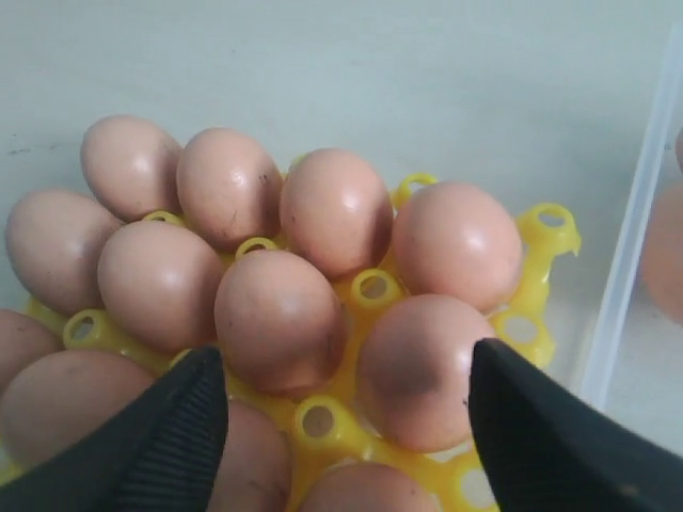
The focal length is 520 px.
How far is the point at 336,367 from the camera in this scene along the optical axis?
17.0 centimetres

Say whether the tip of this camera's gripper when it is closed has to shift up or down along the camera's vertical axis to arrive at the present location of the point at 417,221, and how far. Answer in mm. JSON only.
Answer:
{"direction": "up", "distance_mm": 38}

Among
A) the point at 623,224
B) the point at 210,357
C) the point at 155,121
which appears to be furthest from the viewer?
the point at 155,121

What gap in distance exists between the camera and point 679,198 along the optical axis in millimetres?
183

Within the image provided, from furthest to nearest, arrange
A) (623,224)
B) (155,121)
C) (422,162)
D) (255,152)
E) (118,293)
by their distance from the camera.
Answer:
(155,121)
(422,162)
(623,224)
(255,152)
(118,293)

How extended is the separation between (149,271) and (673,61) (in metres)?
0.28

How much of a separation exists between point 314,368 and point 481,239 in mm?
65

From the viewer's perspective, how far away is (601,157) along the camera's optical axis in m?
0.25

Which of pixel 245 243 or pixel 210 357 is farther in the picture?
pixel 245 243

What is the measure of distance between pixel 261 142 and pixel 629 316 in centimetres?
20.2

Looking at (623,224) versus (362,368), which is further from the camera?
(623,224)

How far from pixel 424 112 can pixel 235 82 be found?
124mm

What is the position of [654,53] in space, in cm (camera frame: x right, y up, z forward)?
(16.9, 9.7, 28.5)

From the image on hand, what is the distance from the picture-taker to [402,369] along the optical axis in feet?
0.48

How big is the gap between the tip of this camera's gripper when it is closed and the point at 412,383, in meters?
0.03

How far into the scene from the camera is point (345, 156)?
0.18 meters

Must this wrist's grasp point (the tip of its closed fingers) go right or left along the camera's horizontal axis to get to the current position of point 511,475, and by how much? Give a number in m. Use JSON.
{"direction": "right", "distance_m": 0.030}

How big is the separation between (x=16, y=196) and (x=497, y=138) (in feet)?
0.91

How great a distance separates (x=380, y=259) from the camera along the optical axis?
185mm

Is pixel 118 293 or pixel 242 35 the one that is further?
pixel 242 35

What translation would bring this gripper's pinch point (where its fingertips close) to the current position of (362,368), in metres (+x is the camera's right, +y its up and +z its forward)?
(0.005, -0.006, 0.036)

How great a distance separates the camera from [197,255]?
0.18m

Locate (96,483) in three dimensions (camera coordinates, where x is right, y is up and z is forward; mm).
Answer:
(-31, -32, 68)

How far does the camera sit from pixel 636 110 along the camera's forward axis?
0.27 meters

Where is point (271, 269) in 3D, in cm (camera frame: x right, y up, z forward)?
(-2.1, -1.1, 16.2)

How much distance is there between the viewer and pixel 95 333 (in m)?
0.19

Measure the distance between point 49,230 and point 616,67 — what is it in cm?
28.3
